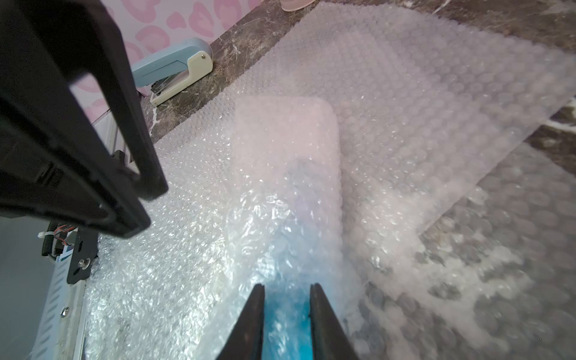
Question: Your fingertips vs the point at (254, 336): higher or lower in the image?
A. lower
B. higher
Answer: B.

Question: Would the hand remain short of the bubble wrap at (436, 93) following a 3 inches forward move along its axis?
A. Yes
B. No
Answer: A.

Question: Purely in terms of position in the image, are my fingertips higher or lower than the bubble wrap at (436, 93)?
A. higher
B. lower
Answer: B.

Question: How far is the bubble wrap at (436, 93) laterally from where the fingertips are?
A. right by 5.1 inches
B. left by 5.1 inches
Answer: A.

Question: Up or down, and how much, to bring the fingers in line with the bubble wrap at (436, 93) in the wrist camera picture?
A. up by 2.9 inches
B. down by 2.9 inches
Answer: A.

